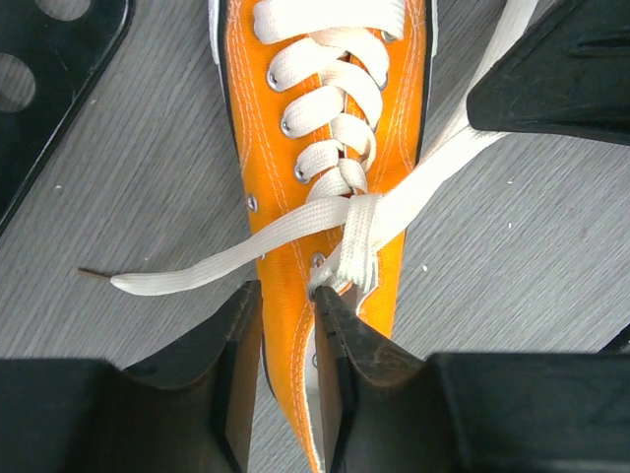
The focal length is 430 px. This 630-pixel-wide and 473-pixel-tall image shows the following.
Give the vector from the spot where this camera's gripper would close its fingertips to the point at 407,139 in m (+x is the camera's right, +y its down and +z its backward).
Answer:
(0.047, -0.057, -0.022)

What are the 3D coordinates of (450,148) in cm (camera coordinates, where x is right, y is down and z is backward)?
(4.6, -3.0, -14.6)

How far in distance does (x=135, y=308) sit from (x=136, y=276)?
0.066ft

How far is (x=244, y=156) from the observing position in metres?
0.16

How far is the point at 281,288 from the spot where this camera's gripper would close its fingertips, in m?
0.02

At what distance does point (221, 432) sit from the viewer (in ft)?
0.24

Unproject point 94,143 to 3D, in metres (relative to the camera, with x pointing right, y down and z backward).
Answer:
(-0.102, -0.043, -0.190)

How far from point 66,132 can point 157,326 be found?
0.11 m

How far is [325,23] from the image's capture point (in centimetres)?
13.3

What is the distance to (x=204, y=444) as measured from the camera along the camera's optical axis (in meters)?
0.06

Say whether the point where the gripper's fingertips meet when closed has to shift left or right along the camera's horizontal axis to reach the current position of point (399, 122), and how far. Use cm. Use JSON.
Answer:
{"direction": "right", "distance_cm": 4.3}

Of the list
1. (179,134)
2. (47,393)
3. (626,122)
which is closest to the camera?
(47,393)

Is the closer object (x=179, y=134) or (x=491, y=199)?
(x=179, y=134)

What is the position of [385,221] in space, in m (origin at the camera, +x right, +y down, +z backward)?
(0.023, -0.005, -0.139)

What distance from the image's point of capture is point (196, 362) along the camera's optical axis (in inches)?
3.06

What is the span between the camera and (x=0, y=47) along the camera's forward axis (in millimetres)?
160

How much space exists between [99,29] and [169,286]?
121 mm

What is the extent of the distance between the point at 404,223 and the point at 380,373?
0.08 m

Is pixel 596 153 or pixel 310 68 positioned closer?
pixel 310 68

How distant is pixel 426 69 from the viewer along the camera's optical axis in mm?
170

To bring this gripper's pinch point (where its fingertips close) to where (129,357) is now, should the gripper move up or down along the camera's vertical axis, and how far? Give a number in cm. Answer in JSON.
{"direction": "down", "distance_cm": 4.8}

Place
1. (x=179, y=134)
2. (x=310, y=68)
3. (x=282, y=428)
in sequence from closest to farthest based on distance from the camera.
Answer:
(x=310, y=68)
(x=179, y=134)
(x=282, y=428)

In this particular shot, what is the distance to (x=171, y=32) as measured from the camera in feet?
0.59

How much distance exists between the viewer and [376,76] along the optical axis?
0.492 ft

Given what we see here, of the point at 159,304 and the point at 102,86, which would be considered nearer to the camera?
the point at 102,86

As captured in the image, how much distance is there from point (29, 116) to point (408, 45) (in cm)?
15.3

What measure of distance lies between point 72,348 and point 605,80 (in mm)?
257
